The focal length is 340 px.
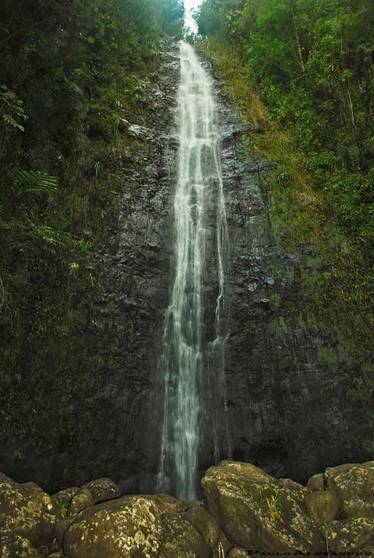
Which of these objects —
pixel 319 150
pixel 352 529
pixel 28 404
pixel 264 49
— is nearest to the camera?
pixel 352 529

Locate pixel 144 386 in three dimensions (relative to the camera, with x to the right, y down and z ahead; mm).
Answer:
(-906, 2298, 7230)

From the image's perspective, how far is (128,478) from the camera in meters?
6.46

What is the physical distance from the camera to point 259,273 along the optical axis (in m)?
8.36

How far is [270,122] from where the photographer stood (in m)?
11.5

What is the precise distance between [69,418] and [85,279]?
2948mm

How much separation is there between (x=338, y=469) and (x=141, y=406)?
3.84 m

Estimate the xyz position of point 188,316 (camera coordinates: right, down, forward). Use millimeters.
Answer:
(42, 900, 8125)

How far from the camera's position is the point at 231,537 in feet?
12.7

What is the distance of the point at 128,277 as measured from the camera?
26.7 ft

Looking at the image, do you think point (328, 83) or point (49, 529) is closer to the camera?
point (49, 529)

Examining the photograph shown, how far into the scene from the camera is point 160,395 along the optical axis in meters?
7.26

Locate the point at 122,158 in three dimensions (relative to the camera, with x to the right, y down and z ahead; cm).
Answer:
(-191, -357, 999)

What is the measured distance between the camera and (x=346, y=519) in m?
3.80

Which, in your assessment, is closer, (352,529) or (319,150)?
(352,529)

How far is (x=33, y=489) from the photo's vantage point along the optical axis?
14.3 ft

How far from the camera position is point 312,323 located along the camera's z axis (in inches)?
296

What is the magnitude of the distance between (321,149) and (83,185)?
7155 millimetres

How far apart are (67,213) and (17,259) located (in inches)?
76.4

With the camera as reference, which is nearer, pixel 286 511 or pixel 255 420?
pixel 286 511

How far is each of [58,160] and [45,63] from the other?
222cm

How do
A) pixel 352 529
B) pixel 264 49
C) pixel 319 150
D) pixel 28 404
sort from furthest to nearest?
1. pixel 264 49
2. pixel 319 150
3. pixel 28 404
4. pixel 352 529

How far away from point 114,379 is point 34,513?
3.23 metres
